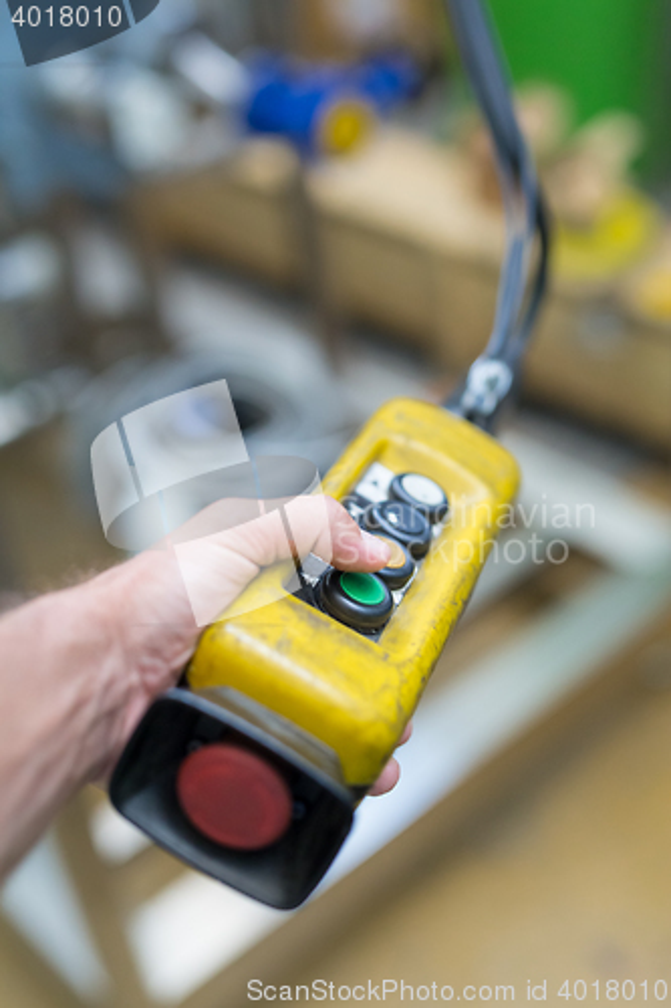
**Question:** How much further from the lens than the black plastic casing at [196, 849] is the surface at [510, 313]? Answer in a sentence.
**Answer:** The surface at [510, 313] is farther by 4.5 inches.

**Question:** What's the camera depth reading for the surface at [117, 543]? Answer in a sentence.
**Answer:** The camera is 21.2 inches from the surface at [117, 543].

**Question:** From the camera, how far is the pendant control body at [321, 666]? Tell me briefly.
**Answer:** About 19.6 inches from the camera.

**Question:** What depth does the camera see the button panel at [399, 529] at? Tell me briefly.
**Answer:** Estimated at 21.6 inches.

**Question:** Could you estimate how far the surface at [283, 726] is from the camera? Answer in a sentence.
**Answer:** I'd say 19.4 inches.

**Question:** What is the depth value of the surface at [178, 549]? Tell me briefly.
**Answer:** 20.5 inches.

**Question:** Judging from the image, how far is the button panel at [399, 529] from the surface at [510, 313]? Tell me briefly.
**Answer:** Around 5.6 inches, point to point.

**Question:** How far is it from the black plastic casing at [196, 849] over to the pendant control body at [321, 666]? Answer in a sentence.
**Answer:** That's roughly 3.5 inches.

